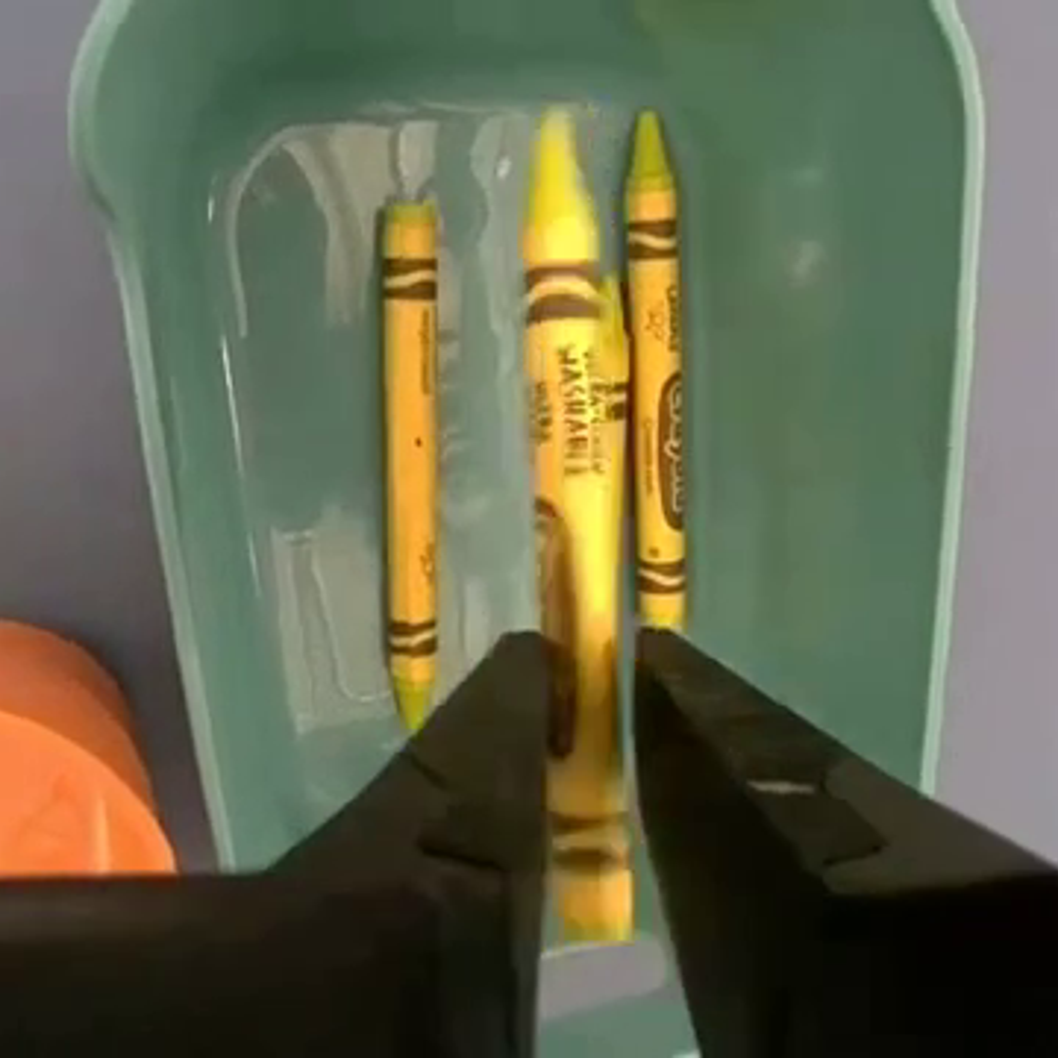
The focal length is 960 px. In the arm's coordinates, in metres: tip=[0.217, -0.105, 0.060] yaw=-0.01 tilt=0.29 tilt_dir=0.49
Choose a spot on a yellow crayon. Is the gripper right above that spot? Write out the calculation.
Yellow crayon: at (648, 186)
Going straight down, the gripper lands at: (464, 568)
Offset right in the image ≈ 0.029 m
Offset up in the image ≈ 0.063 m
Image right, in the arm's axes = (cos(yaw), sin(yaw)) = (cos(-0.01), sin(-0.01)) = (1.000, -0.010)
Image up, in the arm's axes = (-sin(yaw), cos(yaw)) = (0.010, 1.000)
Move = offset right * image right + offset up * image up = 0.029 * (1.000, -0.010) + 0.063 * (0.010, 1.000) = (0.030, 0.063) m
Goal = tip + move = (0.217, -0.105) + (0.030, 0.063) = (0.247, -0.042) m
Distance to move = sqrt(0.030^2 + 0.063^2) = 0.070 m
Lined up (within 0.02 m)? 0.070 >= 0.02, so no
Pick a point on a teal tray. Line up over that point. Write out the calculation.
Teal tray: at (268, 113)
Going straight down, the gripper lands at: (464, 568)
Offset right in the image ≈ -0.031 m
Offset up in the image ≈ 0.072 m
Image right, in the arm's axes = (cos(yaw), sin(yaw)) = (cos(-0.01), sin(-0.01)) = (1.000, -0.010)
Image up, in the arm's axes = (-sin(yaw), cos(yaw)) = (0.010, 1.000)
Move = offset right * image right + offset up * image up = -0.031 * (1.000, -0.010) + 0.072 * (0.010, 1.000) = (-0.030, 0.072) m
Goal = tip + move = (0.217, -0.105) + (-0.030, 0.072) = (0.187, -0.033) m
Distance to move = sqrt((-0.030)^2 + 0.072^2) = 0.078 m
Lined up before the move (within 0.02 m)? 0.078 >= 0.02, so no
